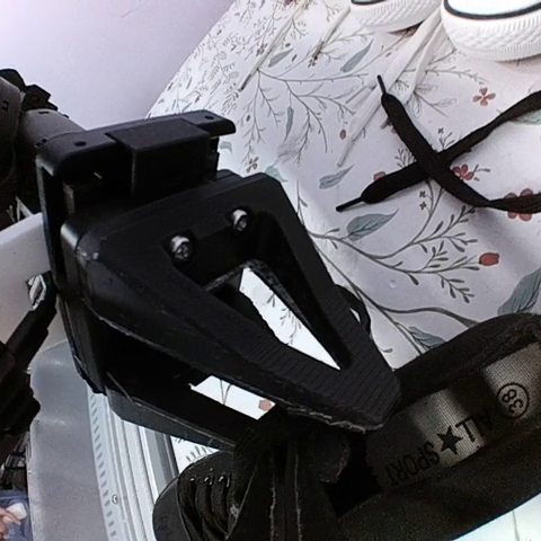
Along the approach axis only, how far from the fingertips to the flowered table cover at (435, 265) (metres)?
0.092
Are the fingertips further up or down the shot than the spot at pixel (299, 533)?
up
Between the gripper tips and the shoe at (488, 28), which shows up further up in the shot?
the shoe at (488, 28)
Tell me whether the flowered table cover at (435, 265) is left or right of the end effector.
right
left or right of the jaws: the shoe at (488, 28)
right
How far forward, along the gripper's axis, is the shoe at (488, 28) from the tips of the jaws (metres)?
0.107
